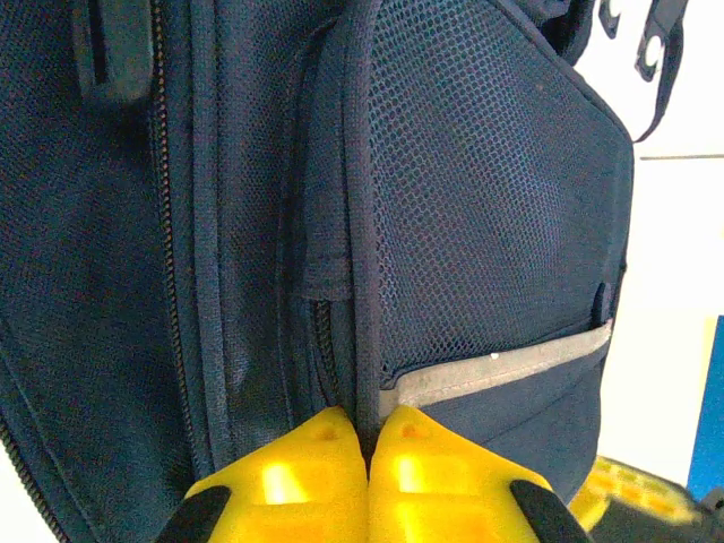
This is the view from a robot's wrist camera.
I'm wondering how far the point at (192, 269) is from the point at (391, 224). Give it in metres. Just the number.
0.050
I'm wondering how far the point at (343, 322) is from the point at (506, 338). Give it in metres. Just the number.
0.077
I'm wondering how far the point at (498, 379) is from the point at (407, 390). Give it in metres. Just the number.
0.053
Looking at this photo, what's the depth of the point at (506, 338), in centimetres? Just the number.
15.3
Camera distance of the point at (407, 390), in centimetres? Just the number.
10.9
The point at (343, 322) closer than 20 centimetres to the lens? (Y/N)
Y
